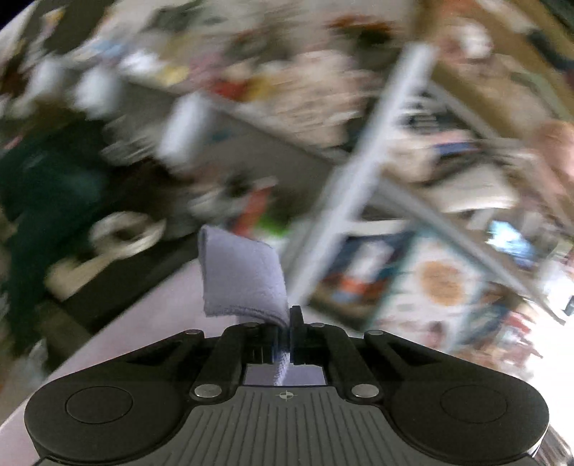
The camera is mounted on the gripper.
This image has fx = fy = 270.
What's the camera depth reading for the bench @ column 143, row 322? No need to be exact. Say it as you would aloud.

Thirty centimetres

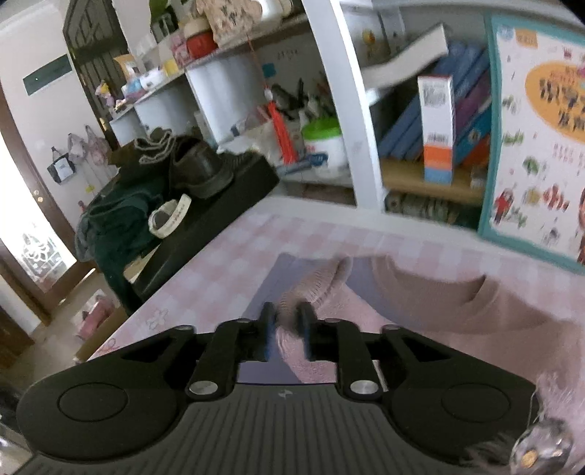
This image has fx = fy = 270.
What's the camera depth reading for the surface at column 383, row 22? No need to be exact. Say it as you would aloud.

Thirty-eight centimetres

